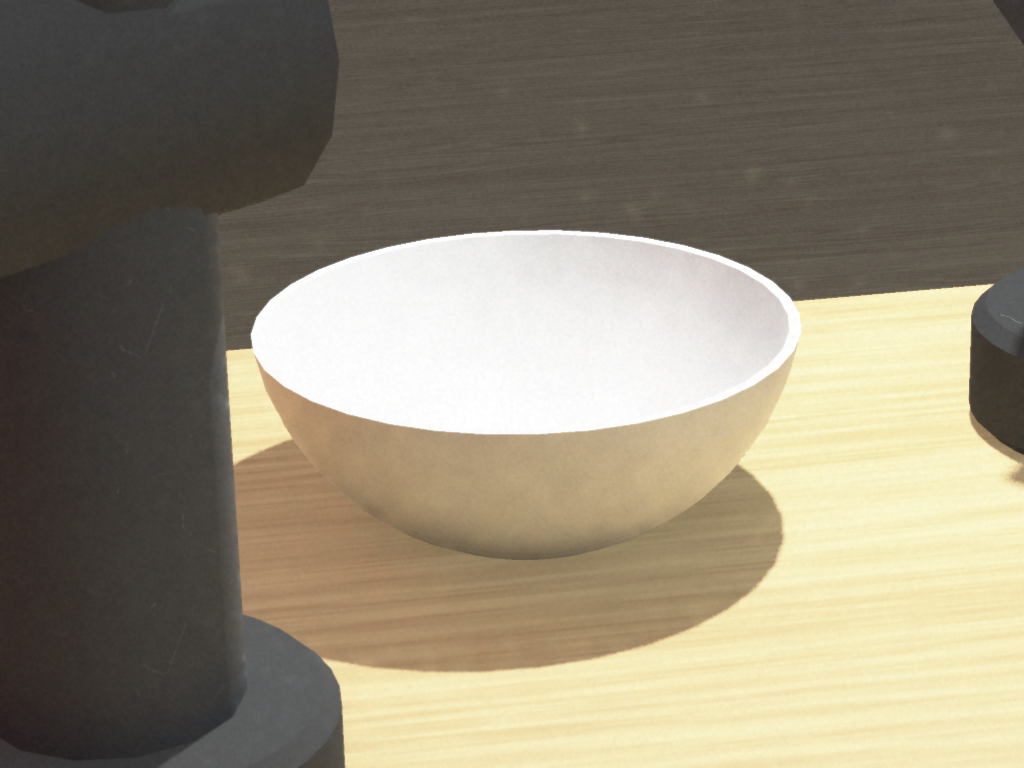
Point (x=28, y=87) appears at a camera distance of 63.0 centimeters.
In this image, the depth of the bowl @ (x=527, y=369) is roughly 94.6 centimeters.
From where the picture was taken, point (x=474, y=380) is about 94.3 centimeters away.
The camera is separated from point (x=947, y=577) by 85.8 centimeters.
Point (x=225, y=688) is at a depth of 71.9 centimeters.
